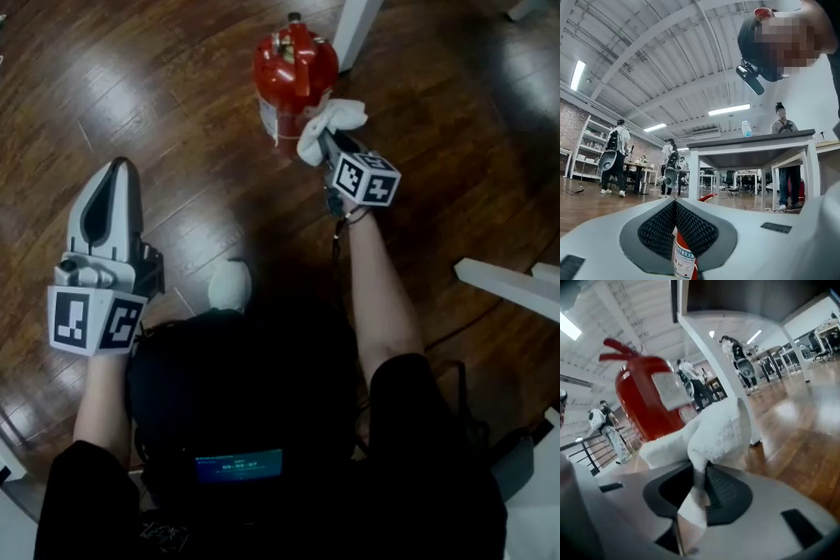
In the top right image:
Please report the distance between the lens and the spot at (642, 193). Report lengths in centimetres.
201.4 cm
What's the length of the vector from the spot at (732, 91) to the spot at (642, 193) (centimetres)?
394.3 cm
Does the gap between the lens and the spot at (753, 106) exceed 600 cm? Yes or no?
no
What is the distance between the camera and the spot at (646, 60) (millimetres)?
1755 mm
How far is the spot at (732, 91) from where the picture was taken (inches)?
115.2 in
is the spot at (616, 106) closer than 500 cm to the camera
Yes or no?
yes
